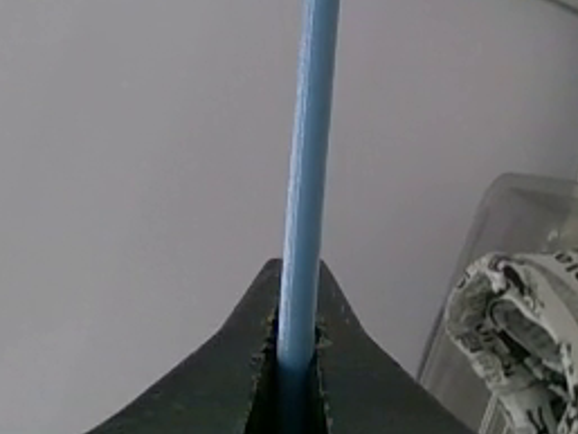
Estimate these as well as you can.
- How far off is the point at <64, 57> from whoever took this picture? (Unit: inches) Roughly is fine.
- The point at <64, 57> sits about 36in away.
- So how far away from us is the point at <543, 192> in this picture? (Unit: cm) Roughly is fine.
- Roughly 88cm.
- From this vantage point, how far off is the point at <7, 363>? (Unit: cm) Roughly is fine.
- It's about 90cm away.
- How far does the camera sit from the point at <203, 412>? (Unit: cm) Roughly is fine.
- 8cm, roughly.
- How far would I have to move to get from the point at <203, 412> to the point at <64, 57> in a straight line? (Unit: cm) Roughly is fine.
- Close to 88cm.
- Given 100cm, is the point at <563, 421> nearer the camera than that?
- yep
